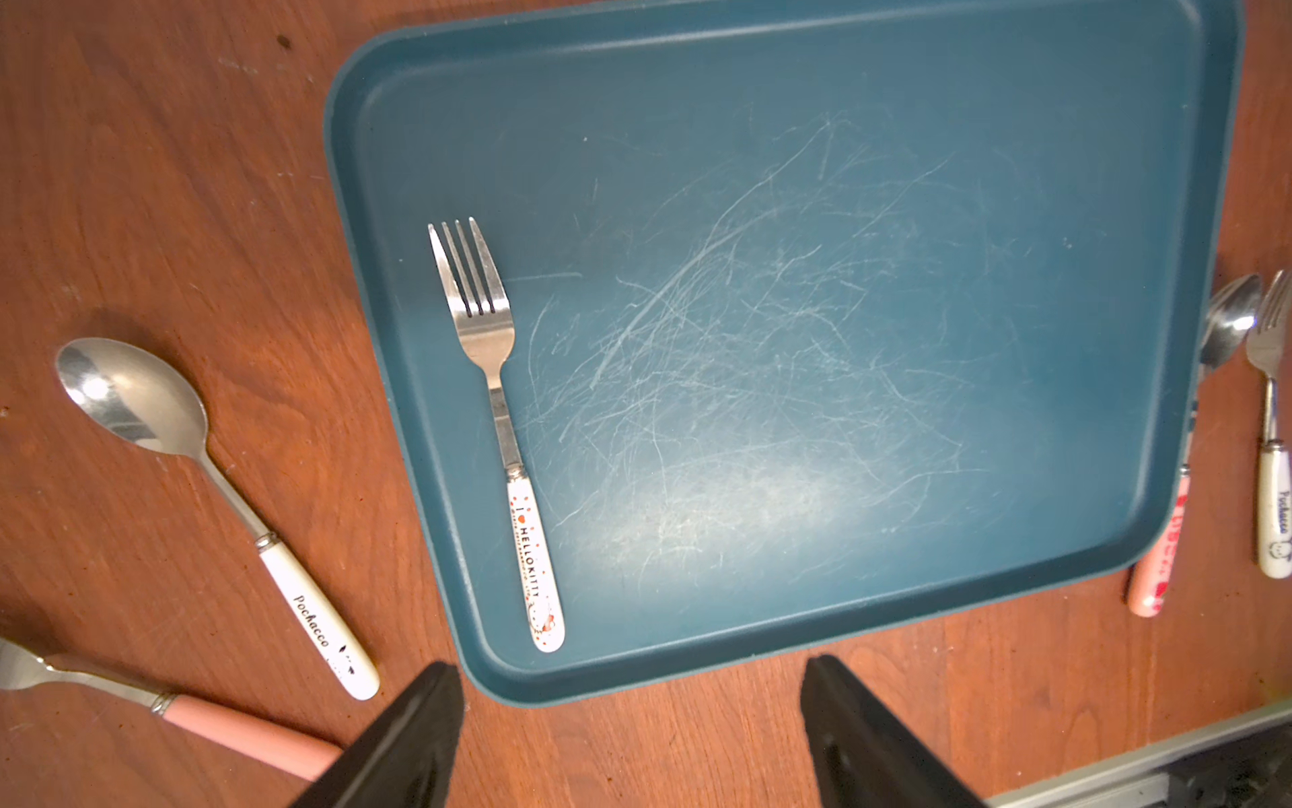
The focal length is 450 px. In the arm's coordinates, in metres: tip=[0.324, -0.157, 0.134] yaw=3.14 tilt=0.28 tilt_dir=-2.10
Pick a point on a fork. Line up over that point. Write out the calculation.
Fork: at (497, 419)
Where the gripper would land: (604, 466)
Gap right in the picture ≈ -0.045 m
Gap up in the picture ≈ 0.024 m
Picture right, in the arm's axes = (cos(yaw), sin(yaw)) = (cos(3.14), sin(3.14)) = (-1.000, 0.002)
Picture up, in the arm's axes = (-sin(yaw), cos(yaw)) = (-0.002, -1.000)
Move = gap right × picture right + gap up × picture up = -0.045 × (-1.000, 0.002) + 0.024 × (-0.002, -1.000) = (0.045, -0.024) m
Goal = tip + move = (0.324, -0.157) + (0.045, -0.024) = (0.369, -0.181) m
Distance to move = √(0.045² + (-0.024)²) = 0.051 m
Lined up already (within 0.02 m)? 0.051 ≥ 0.02, so no
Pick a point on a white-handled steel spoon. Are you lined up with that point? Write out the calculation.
White-handled steel spoon: at (210, 475)
Where the gripper would land: (604, 466)
Gap right in the picture ≈ -0.162 m
Gap up in the picture ≈ 0.005 m
Picture right, in the arm's axes = (cos(yaw), sin(yaw)) = (cos(3.14), sin(3.14)) = (-1.000, 0.002)
Picture up, in the arm's axes = (-sin(yaw), cos(yaw)) = (-0.002, -1.000)
Move = gap right × picture right + gap up × picture up = -0.162 × (-1.000, 0.002) + 0.005 × (-0.002, -1.000) = (0.162, -0.005) m
Goal = tip + move = (0.324, -0.157) + (0.162, -0.005) = (0.486, -0.162) m
Distance to move = √(0.162² + (-0.005)²) = 0.162 m
Lined up (within 0.02 m)? 0.162 ≥ 0.02, so no
